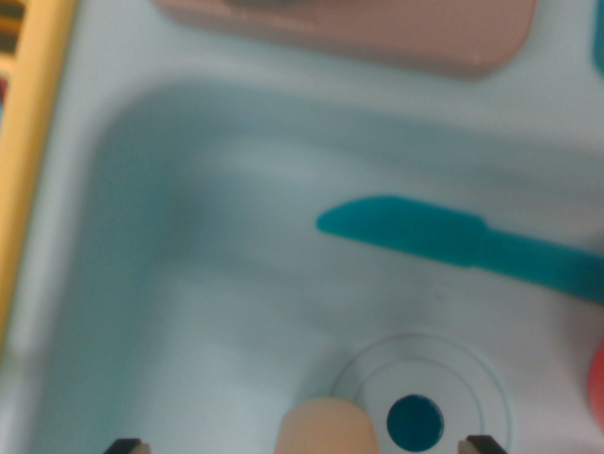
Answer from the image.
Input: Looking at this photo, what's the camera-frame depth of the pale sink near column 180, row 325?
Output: around 8 inches
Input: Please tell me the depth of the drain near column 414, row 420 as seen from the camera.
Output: around 8 inches
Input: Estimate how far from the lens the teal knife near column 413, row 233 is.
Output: around 8 inches
